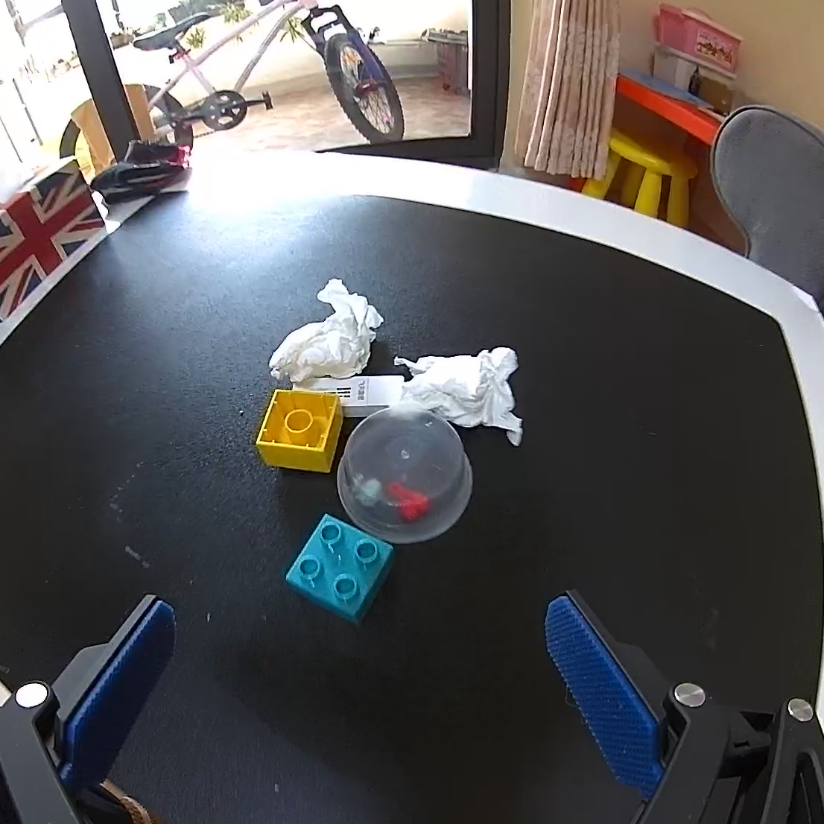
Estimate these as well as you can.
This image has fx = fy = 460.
width (the yellow brick): 3.6 cm
range the yellow brick at (301, 430) to the white labelled strip at (367, 393): 3.9 cm
nearer of the Union Jack tissue box and the yellow brick: the yellow brick
